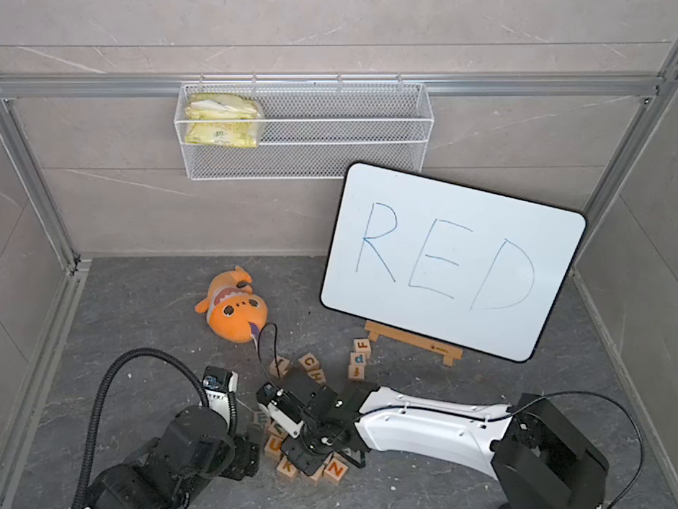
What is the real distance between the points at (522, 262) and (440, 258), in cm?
14.0
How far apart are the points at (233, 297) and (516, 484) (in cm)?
67.5
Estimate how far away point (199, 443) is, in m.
0.576
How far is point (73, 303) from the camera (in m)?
1.167
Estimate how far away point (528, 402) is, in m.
0.521
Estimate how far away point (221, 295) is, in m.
1.052
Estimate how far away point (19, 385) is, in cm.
107.4
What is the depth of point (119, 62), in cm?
92.1
